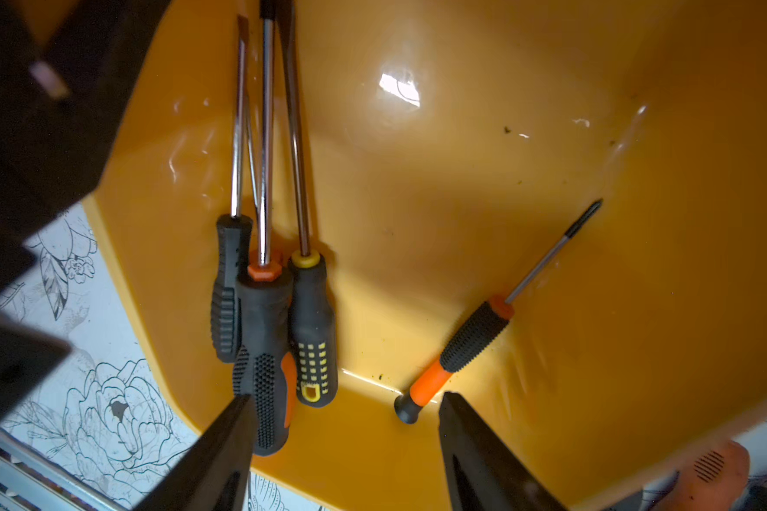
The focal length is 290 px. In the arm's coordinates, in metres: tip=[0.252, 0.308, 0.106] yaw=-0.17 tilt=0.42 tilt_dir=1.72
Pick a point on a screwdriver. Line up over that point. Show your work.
Screwdriver: at (485, 324)
Where the gripper would land: (366, 332)
Error right in the image: about 0.056 m
Error up in the image: about 0.015 m
Image right, in the arm's axes = (cos(yaw), sin(yaw)) = (cos(-0.17), sin(-0.17)) = (0.986, -0.169)
Image up, in the arm's axes = (-sin(yaw), cos(yaw)) = (0.169, 0.986)
Move = error right * image right + error up * image up = 0.056 * (0.986, -0.169) + 0.015 * (0.169, 0.986) = (0.058, 0.005) m
Goal = tip + move = (0.252, 0.308) + (0.058, 0.005) = (0.310, 0.313) m
Distance to move = sqrt(0.058^2 + 0.005^2) = 0.058 m
Lined up before the move (within 0.02 m)? 0.058 >= 0.02, so no
